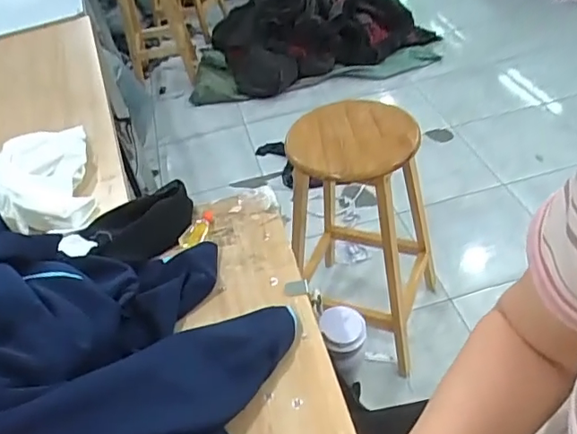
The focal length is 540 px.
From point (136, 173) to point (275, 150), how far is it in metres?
0.543

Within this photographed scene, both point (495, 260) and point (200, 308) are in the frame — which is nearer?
point (200, 308)

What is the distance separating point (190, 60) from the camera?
2621 millimetres

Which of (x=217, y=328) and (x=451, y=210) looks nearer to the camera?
(x=217, y=328)

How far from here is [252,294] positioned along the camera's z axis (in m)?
0.667

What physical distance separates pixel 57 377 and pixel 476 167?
1.677m

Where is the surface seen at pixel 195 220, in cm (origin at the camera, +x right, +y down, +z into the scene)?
(-13.0, 0.4, 75.9)

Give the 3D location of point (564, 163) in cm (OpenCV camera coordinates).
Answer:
(93.8, -18.1, 183.7)

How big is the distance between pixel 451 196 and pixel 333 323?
1.172 m

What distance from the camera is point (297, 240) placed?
123.4 cm

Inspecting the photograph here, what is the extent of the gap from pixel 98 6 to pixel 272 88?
35.71 inches

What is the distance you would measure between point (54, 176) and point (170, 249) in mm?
327

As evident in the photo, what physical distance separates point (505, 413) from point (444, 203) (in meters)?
1.436

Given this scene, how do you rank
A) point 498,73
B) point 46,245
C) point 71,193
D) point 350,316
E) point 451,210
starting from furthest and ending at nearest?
point 498,73, point 451,210, point 71,193, point 350,316, point 46,245

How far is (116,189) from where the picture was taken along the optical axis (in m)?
0.955

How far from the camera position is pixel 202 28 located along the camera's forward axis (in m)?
2.755

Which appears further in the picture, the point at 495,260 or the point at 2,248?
the point at 495,260

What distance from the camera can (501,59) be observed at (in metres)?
2.207

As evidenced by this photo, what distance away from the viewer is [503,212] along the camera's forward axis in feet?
5.527

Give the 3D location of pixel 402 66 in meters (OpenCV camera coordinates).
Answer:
(0.484, -0.636, 2.294)

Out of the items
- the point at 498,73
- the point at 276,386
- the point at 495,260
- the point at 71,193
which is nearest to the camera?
the point at 276,386

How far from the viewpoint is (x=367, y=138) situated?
3.601 ft

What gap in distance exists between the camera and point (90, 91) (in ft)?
3.757
